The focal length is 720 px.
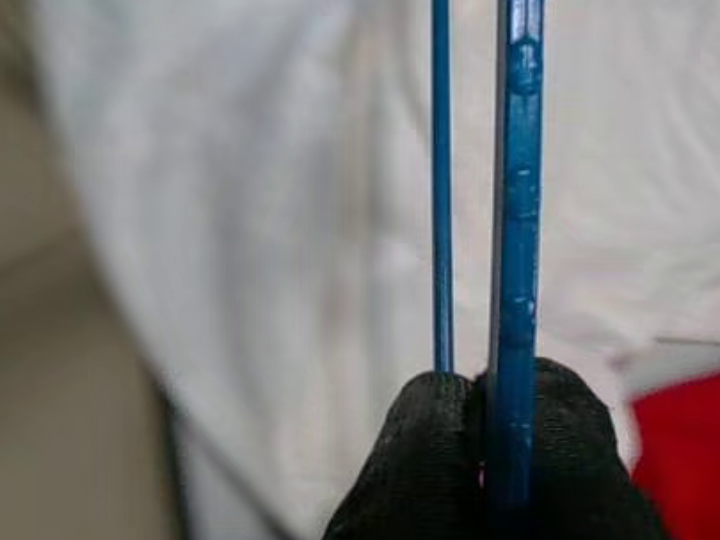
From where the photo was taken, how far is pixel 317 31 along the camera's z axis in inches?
8.67

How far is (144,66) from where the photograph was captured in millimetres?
187

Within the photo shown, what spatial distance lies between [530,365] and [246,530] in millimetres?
133

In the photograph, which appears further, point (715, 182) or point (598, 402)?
point (715, 182)

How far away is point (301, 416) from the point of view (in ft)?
0.57

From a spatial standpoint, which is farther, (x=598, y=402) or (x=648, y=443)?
(x=648, y=443)

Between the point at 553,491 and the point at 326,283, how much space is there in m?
0.13

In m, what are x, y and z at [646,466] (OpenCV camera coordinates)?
(0.093, 0.064, 0.221)

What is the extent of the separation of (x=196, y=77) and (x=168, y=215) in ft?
0.13

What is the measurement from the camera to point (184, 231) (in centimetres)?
17.8

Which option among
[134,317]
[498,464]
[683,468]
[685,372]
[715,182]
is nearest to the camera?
[498,464]

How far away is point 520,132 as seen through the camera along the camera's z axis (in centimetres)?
6.9

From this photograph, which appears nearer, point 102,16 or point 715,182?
point 102,16

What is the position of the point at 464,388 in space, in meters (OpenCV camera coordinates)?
(0.013, 0.014, 0.083)

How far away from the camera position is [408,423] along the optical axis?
76 mm

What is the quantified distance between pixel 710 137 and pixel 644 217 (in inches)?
4.13

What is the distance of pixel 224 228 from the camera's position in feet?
0.60

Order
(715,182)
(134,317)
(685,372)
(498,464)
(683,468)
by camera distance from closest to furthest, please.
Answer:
1. (498,464)
2. (134,317)
3. (683,468)
4. (685,372)
5. (715,182)

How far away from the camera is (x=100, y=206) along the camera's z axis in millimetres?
175

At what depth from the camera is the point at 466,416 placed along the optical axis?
0.08 meters

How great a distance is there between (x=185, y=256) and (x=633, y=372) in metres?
0.17

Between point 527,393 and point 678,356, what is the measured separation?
0.25 metres

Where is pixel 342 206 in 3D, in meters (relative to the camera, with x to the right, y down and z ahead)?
(-0.004, -0.017, 0.203)
